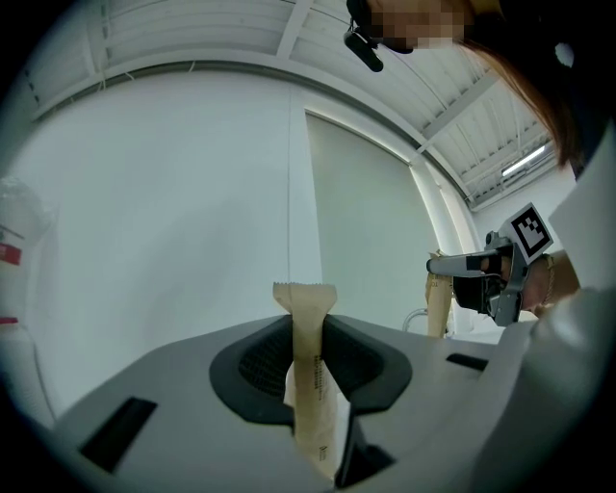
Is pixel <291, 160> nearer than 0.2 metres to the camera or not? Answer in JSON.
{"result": false}
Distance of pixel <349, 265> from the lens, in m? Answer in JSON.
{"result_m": 0.74}
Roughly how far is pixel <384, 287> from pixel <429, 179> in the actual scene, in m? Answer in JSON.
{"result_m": 1.91}
